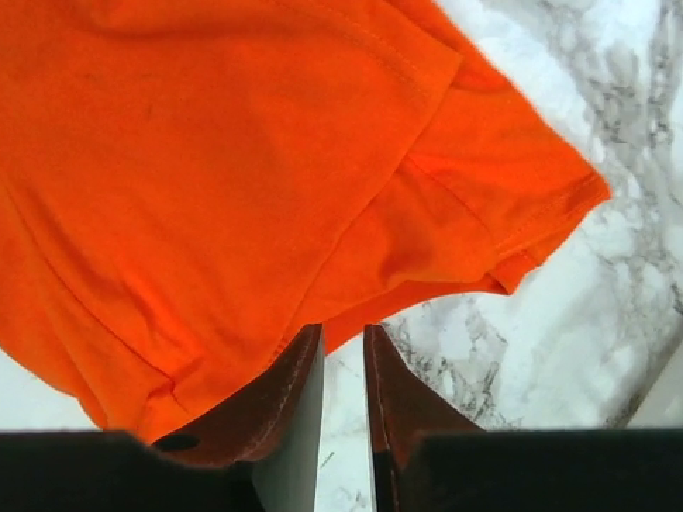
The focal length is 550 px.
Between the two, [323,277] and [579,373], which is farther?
[579,373]

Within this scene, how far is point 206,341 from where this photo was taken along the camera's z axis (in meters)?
0.245

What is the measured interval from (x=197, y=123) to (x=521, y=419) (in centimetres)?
24.1

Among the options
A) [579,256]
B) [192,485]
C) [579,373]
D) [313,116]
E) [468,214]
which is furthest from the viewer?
[579,373]

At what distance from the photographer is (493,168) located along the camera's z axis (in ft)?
0.759

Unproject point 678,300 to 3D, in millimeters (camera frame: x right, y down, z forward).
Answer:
(188, 25, 297)

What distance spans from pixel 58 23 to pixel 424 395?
0.176 meters

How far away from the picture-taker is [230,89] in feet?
0.672

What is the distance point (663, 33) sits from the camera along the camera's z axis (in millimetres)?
232

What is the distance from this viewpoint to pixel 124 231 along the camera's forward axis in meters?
0.222

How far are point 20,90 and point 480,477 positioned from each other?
214mm

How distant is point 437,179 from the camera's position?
0.231 m

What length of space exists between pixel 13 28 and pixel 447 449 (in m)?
0.210

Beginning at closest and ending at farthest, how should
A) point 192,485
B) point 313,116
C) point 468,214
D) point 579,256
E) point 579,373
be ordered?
point 192,485
point 313,116
point 468,214
point 579,256
point 579,373

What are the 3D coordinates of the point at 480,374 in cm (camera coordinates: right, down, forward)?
(7.6, 6.5, 29.7)

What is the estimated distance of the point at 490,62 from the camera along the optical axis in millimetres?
226

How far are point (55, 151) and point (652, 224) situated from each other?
0.893ft

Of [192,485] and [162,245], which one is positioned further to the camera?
[162,245]

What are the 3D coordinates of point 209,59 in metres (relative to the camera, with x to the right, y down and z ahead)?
(-0.047, -0.070, 0.200)

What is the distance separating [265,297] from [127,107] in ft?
0.305

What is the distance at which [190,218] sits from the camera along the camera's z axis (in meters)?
0.224

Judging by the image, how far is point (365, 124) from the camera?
216 millimetres
